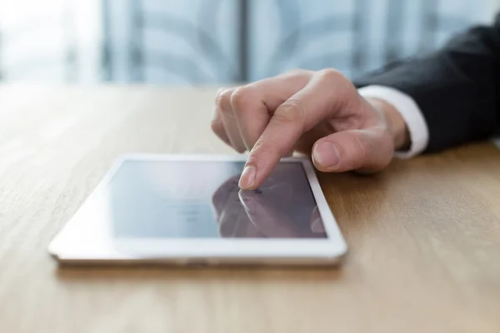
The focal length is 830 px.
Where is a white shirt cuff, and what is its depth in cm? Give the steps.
Location: (407, 116)
Endpoints: (381, 86), (426, 147)
Span in pixels = √((426 - 381)² + (147 - 86)²) = 76 px
Physical span ≈ 5.4 cm
Distance from the camera = focal length · physical span / span in pixels = 830 · 5.4 / 76 = 59.0 cm
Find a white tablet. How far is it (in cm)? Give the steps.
Location: (202, 215)
Endpoints: (57, 235), (332, 215)
Span in pixels = √((332 - 57)² + (235 - 215)²) = 276 px
Physical span ≈ 14.1 cm
Distance from the camera = focal length · physical span / span in pixels = 830 · 14.1 / 276 = 42.4 cm
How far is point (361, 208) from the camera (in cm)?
46.3
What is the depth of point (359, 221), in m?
0.445
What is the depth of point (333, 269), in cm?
39.0
